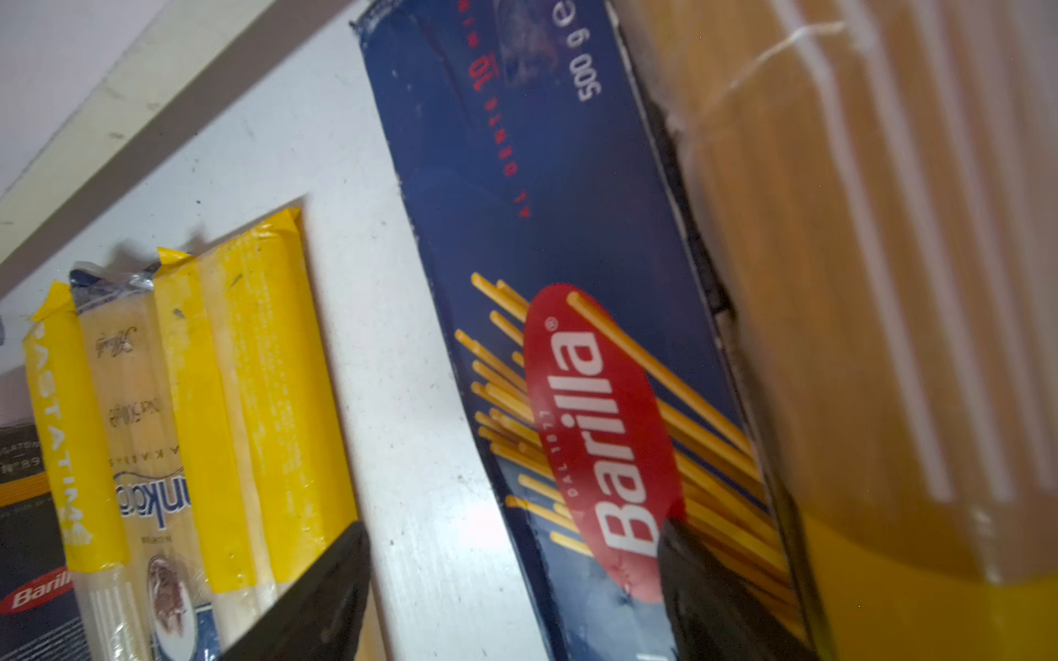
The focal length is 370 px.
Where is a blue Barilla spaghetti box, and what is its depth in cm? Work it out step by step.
Pixel: (560, 260)
Opposite edges: (449, 353), (704, 278)
Span in pixels = sqrt((704 - 449)^2 + (353 - 278)^2) = 266 px
Actual span: about 7.0 cm
Depth = focal length * actual span / span in pixels = 370 * 7.0 / 266 = 9.7 cm
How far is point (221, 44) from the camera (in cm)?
10.5
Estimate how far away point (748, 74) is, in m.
0.066
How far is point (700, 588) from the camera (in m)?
0.074
